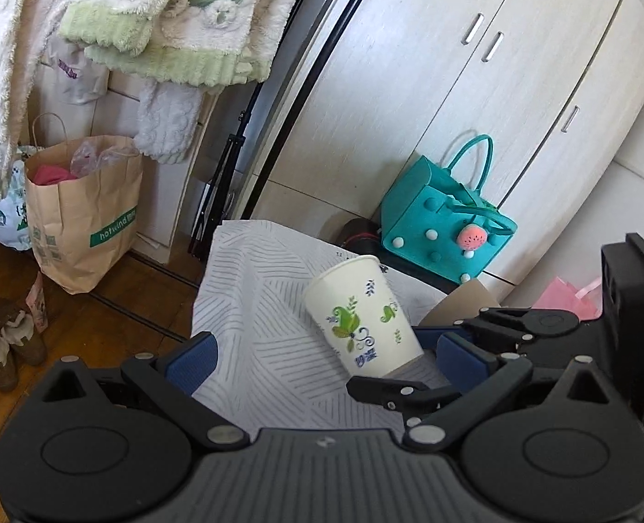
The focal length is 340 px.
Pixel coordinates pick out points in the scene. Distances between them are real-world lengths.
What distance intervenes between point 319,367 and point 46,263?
80.2 cm

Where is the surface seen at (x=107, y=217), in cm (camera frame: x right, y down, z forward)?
(-51.9, -10.5, 71.4)

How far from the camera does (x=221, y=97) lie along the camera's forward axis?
0.865m

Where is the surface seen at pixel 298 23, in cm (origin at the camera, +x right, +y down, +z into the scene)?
(-6.9, -69.2, 82.5)

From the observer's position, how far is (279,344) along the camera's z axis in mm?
239

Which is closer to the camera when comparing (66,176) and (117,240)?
(66,176)

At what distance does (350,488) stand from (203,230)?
1259 millimetres

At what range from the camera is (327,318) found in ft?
0.783

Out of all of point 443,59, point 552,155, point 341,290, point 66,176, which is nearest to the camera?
point 341,290

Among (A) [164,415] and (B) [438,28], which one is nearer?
(A) [164,415]

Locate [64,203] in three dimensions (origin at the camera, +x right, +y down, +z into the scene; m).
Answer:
(-0.547, -0.121, 0.571)

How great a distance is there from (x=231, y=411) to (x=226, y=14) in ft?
1.568

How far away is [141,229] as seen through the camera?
3.457 ft

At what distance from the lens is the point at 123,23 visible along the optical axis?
0.810ft

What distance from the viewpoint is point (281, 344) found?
24.0 cm

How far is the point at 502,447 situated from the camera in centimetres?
5.1

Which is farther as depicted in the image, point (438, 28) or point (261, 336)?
point (438, 28)

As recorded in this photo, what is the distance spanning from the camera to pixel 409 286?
381 mm

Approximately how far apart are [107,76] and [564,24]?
1301 mm

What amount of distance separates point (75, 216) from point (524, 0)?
3.979 ft

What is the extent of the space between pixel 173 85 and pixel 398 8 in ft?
1.789

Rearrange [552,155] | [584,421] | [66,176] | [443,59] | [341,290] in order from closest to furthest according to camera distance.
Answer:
[584,421] < [341,290] < [66,176] < [443,59] < [552,155]

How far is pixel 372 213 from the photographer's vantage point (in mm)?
945
